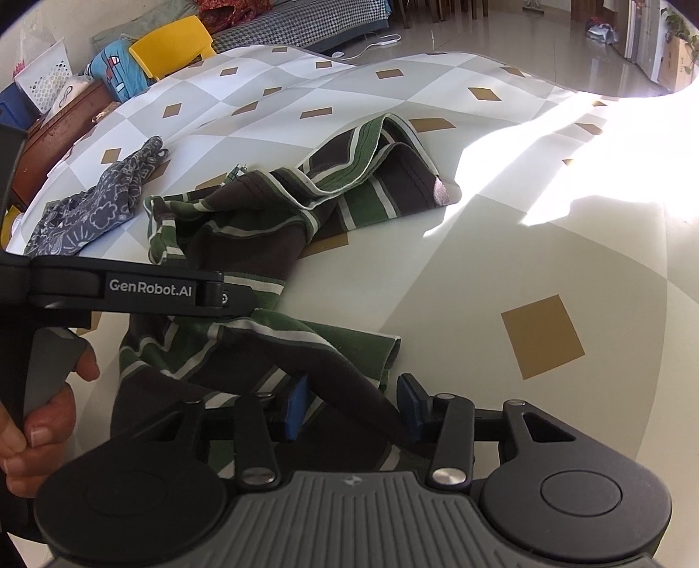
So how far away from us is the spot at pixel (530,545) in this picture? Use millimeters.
33

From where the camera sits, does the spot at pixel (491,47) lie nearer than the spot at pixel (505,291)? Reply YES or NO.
NO

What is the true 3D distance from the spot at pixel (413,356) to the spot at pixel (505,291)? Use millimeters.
72

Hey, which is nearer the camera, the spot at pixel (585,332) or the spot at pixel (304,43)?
spot at pixel (585,332)

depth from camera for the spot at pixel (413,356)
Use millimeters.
178

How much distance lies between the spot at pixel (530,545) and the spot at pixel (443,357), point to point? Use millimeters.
142

